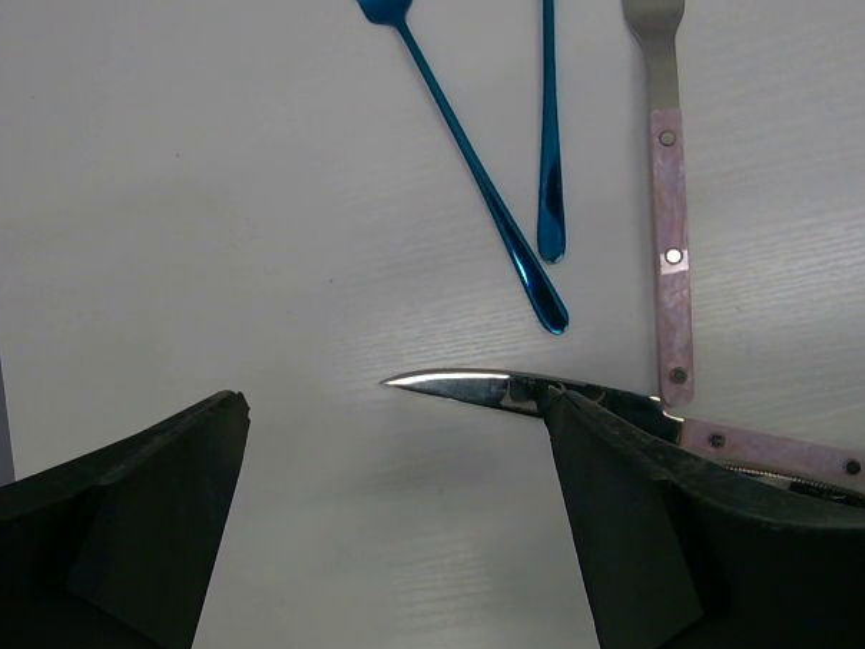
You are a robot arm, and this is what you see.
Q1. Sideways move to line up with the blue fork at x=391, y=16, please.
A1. left by 0.2 inches

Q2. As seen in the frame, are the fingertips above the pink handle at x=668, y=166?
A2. no

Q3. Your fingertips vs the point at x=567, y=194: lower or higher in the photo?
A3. lower

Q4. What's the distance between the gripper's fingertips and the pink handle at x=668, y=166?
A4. approximately 6.0 inches

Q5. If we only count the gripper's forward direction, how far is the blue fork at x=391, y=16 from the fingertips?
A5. approximately 7.3 inches

